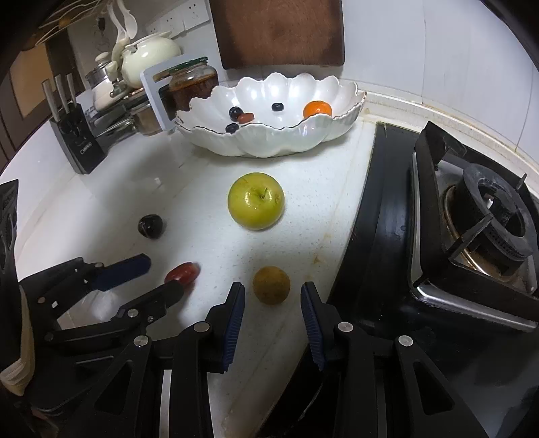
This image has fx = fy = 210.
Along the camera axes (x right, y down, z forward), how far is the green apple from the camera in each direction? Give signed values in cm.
(-1.3, -2.7, 15.9)
